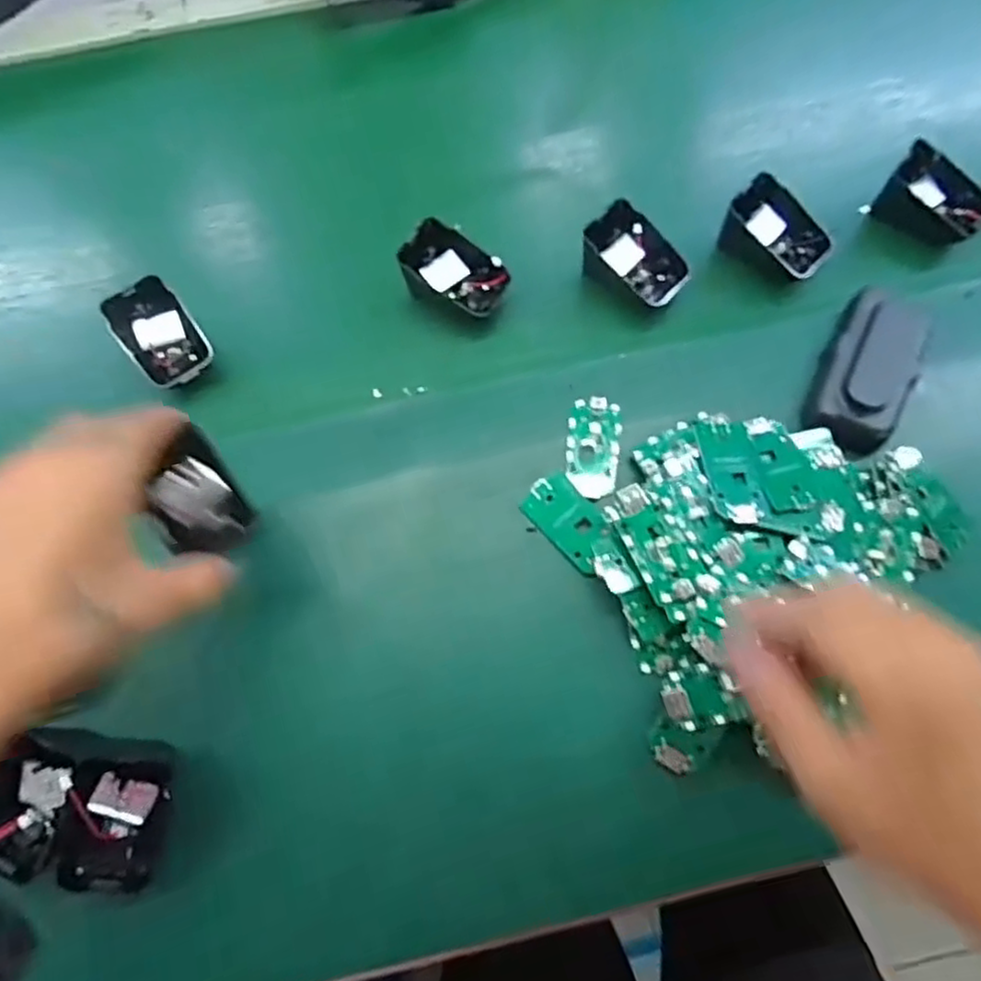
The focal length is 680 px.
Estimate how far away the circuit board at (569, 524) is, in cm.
39.2
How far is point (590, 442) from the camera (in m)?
0.40
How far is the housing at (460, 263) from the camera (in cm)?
44.6
